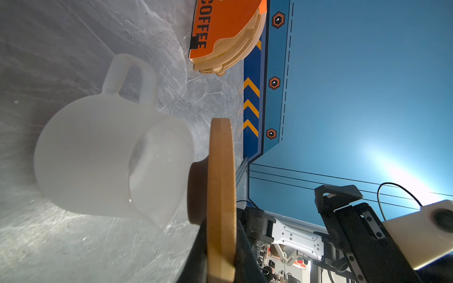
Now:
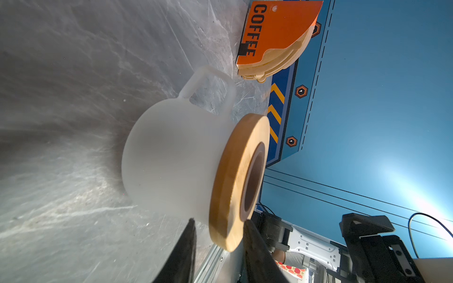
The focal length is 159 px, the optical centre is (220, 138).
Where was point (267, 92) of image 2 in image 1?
[240, 87]
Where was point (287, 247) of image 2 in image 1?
[272, 239]
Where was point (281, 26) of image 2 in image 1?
[229, 14]
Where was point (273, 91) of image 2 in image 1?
[248, 86]
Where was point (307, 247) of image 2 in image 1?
[291, 237]
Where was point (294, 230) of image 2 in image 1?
[277, 221]
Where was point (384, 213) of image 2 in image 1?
[366, 192]
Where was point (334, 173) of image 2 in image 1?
[315, 160]
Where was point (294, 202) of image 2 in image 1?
[282, 193]
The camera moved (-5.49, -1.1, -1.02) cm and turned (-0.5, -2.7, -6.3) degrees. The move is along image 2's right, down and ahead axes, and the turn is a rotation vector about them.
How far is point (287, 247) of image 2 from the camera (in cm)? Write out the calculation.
Match in image 1: (272, 239)
Lens distortion: small, but non-square pixels can throw off triangulation
Depth by eye ≈ 43.9 cm
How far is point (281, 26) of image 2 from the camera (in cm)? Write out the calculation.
Match in image 1: (229, 14)
Lens distortion: small, but non-square pixels can throw off triangulation
Depth by eye ≈ 26.1 cm
